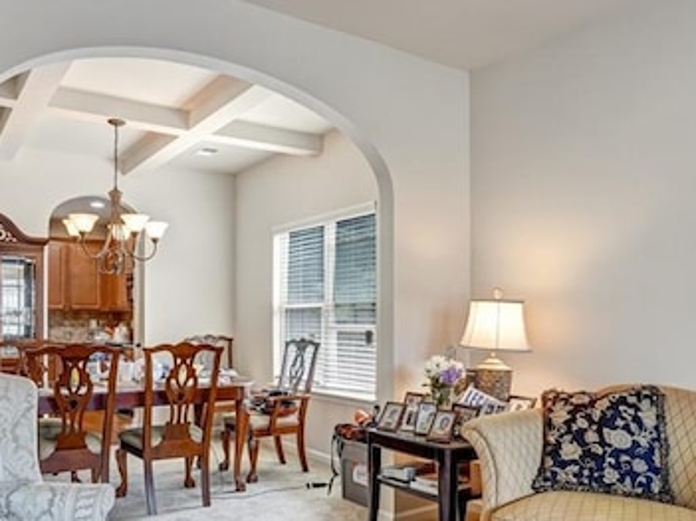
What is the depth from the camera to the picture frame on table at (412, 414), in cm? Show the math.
Edges: (416, 392), (407, 431)
True span parallel to the image plane: about 20.0 cm
Apparent span = sqrt((416 - 407)^2 + (431 - 392)^2) = 40 px
Focal length: about 660 px
Depth = focal length * true span / apparent span = 660 * 20.0 / 40 = 330.0 cm
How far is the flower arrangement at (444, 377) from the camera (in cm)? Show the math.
Edges: (444, 355), (444, 406)
True span parallel to the image plane: about 25.3 cm
Apparent span = 406 - 355 = 51 px
Depth = focal length * true span / apparent span = 660 * 25.3 / 51 = 327.4 cm
